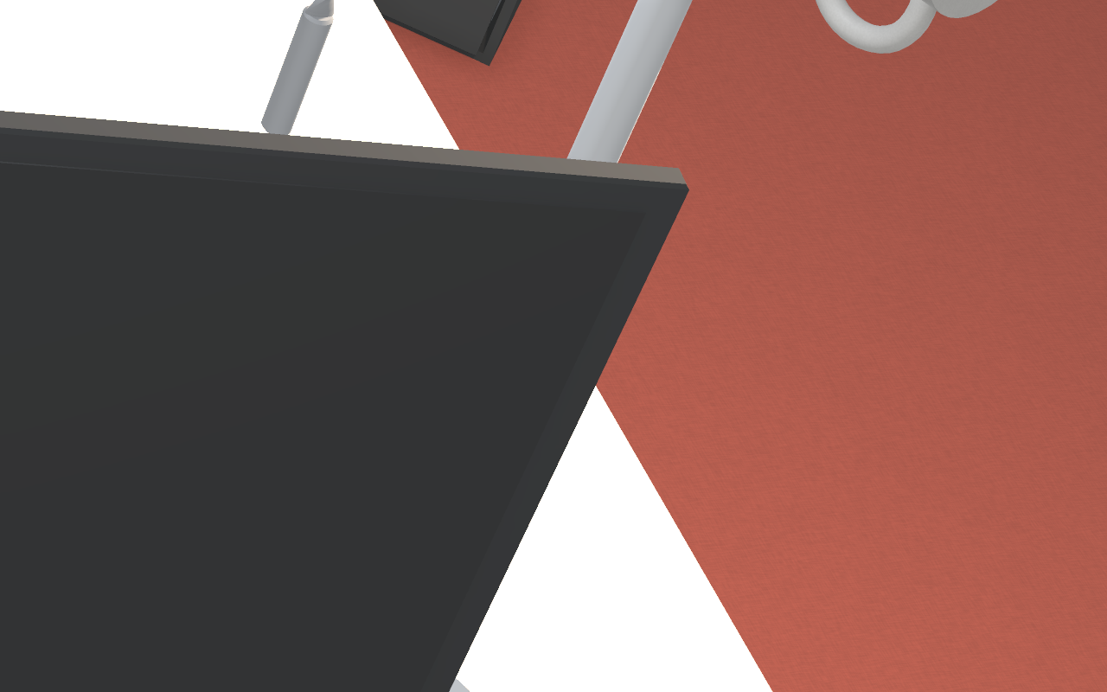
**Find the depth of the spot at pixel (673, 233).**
In camera coordinates, the spot at pixel (673, 233) has a depth of 327 centimetres.

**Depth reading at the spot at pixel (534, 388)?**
The camera depth at the spot at pixel (534, 388) is 90 centimetres.

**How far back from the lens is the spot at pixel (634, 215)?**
In this image, the depth of the spot at pixel (634, 215) is roughly 87 centimetres.

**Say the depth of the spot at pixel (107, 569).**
The photo places the spot at pixel (107, 569) at a depth of 90 centimetres.

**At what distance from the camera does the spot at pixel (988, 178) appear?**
From the viewpoint of this photo, the spot at pixel (988, 178) is 352 centimetres away.

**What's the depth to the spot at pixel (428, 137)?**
From where the picture was taken, the spot at pixel (428, 137) is about 165 centimetres away.

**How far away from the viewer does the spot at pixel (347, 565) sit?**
From the lens, the spot at pixel (347, 565) is about 93 centimetres away.

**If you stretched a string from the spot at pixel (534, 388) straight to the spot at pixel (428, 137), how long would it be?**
From the spot at pixel (534, 388) to the spot at pixel (428, 137) it is 76 centimetres.

